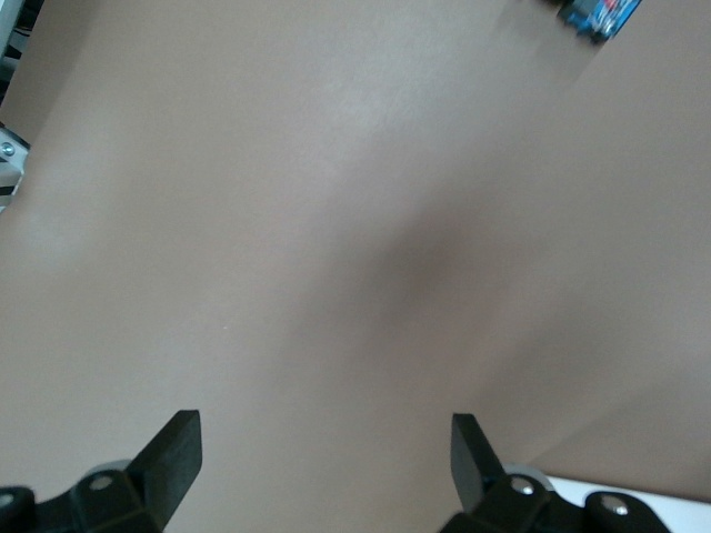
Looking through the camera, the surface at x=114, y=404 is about 454 mm away.
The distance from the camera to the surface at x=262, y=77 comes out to 357 mm.
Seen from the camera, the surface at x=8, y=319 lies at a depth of 436 mm.
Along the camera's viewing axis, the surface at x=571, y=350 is 401 mm out.
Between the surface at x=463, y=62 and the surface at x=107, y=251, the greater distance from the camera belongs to the surface at x=107, y=251.
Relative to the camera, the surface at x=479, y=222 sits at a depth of 376 mm.
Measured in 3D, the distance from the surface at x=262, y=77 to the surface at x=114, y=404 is 367 mm.
